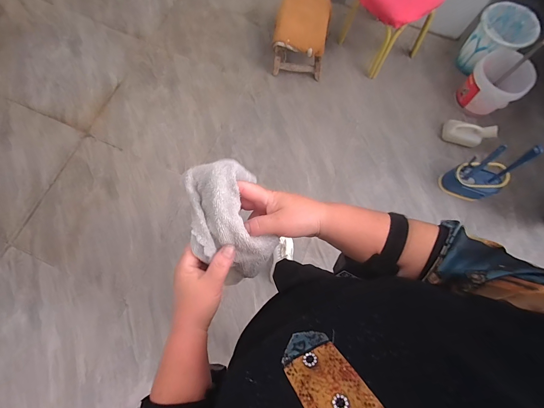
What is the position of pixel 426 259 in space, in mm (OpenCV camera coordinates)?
(173, 63, 329)

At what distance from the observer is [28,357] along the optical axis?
99.7 cm

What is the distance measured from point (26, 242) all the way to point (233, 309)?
0.910 m

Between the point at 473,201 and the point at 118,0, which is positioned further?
the point at 118,0

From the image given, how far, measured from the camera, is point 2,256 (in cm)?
110.1

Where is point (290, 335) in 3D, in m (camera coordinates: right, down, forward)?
(0.015, 0.112, 0.242)

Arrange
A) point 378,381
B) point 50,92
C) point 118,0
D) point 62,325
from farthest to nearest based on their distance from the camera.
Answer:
point 118,0 > point 50,92 > point 62,325 > point 378,381

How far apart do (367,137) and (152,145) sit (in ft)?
3.271

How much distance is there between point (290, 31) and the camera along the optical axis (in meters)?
1.298

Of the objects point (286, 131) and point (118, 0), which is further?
point (118, 0)

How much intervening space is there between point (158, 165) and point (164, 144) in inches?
4.19

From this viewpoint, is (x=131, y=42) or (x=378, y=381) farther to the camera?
(x=131, y=42)

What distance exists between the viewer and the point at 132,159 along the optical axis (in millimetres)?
1270

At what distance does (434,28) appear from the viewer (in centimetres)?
151.0

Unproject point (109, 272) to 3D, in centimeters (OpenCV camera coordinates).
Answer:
(-66.4, 27.9, 112.2)

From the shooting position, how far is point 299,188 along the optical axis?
1273 mm

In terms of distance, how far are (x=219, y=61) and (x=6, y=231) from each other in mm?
1234

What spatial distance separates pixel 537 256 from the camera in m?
1.140

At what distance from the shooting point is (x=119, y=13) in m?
1.463

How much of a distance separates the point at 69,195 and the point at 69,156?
0.188 metres

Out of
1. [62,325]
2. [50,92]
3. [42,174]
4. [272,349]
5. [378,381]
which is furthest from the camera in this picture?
[50,92]

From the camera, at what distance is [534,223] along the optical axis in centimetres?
122.7

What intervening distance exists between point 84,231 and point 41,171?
35.0 centimetres
